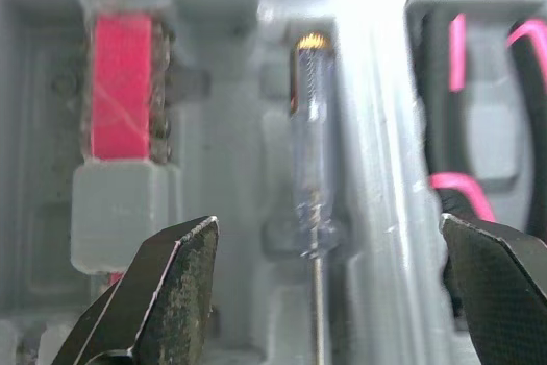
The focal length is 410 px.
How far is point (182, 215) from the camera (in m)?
0.119
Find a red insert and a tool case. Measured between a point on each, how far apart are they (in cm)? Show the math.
Red insert: pixel (122, 37), depth ≈ 12.1 cm
Tool case: pixel (42, 248), depth ≈ 11.7 cm
Gap across the image ≈ 6.6 cm
Depth gap = 12.1 - 11.7 = 0.4 cm
Straight-line distance = √(gap across the image² + depth gap²) = √(6.6² + 0.4²) = 6.6 cm
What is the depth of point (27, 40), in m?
0.125
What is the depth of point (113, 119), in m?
0.117
